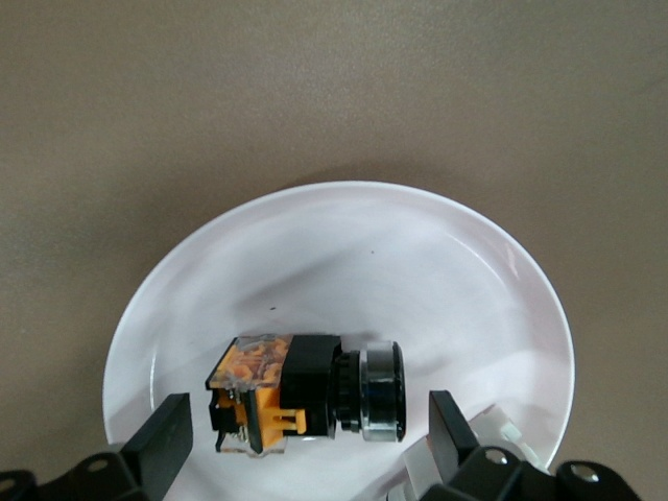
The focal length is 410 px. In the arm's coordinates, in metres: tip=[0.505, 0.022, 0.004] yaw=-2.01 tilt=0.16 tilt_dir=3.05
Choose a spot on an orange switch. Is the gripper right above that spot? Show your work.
Orange switch: at (302, 392)
Going straight down, the gripper lands at: (309, 399)
Offset right in the image ≈ -0.002 m
Offset up in the image ≈ 0.020 m
Image right, in the arm's axes = (cos(yaw), sin(yaw)) = (cos(-2.01), sin(-2.01)) = (-0.425, -0.905)
Image up, in the arm's axes = (-sin(yaw), cos(yaw)) = (0.905, -0.425)
Move = offset right · image right + offset up · image up = -0.002 · (-0.425, -0.905) + 0.020 · (0.905, -0.425) = (0.019, -0.007) m
Target = tip + move = (0.505, 0.022) + (0.019, -0.007) = (0.524, 0.015) m
Distance to move = √(0.019² + (-0.007)²) = 0.02025 m
Lined up (within 0.02 m)? 0.02025 ≥ 0.02, so no
